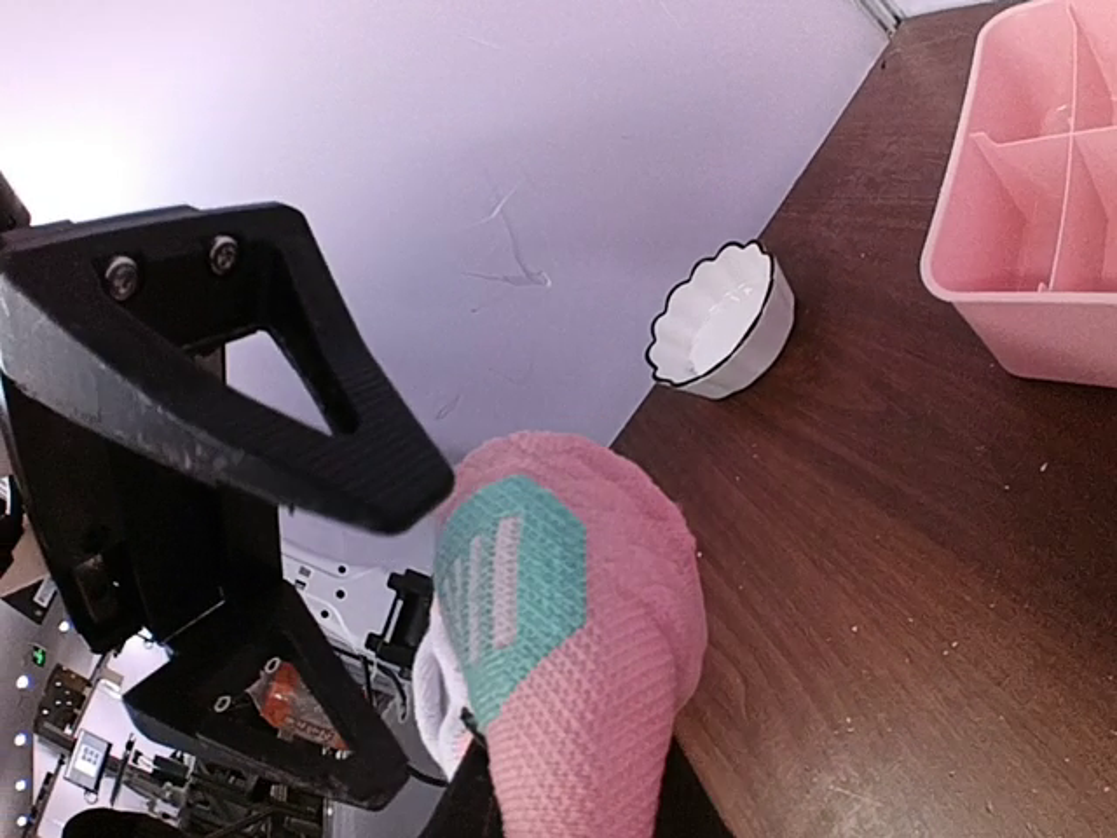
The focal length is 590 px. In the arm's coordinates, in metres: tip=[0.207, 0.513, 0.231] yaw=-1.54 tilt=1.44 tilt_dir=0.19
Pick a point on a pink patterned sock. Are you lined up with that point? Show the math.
Pink patterned sock: at (568, 589)
Where the gripper would land if lowered vertically: (976, 802)
Error right in the picture ≈ 0.026 m, ignoring height (the point only appears left of the landing spot because of the viewpoint)
Error up in the picture ≈ 0.005 m
Picture right, in the arm's axes = (cos(yaw), sin(yaw)) = (cos(-1.54), sin(-1.54)) = (0.031, -1.000)
Picture up, in the arm's axes = (-sin(yaw), cos(yaw)) = (1.000, 0.031)
Move = error right · picture right + error up · picture up = 0.026 · (0.031, -1.000) + 0.005 · (1.000, 0.031) = (0.006, -0.026) m
Target = tip + move = (0.207, 0.513) + (0.006, -0.026) = (0.213, 0.487) m
Distance to move = √(0.006² + (-0.026)²) = 0.027 m
Lined up (within 0.02 m)? 0.027 ≥ 0.02, so no
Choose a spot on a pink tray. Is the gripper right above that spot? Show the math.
Pink tray: at (1021, 243)
Where the gripper would land if lowered vertically: (976, 802)
Error right in the picture ≈ 0.185 m
Error up in the picture ≈ 0.232 m
Picture right, in the arm's axes = (cos(yaw), sin(yaw)) = (cos(-1.54), sin(-1.54)) = (0.031, -1.000)
Picture up, in the arm's axes = (-sin(yaw), cos(yaw)) = (1.000, 0.031)
Move = error right · picture right + error up · picture up = 0.185 · (0.031, -1.000) + 0.232 · (1.000, 0.031) = (0.238, -0.178) m
Target = tip + move = (0.207, 0.513) + (0.238, -0.178) = (0.445, 0.335) m
Distance to move = √(0.238² + (-0.178)²) = 0.297 m
Lined up (within 0.02 m)? 0.297 ≥ 0.02, so no
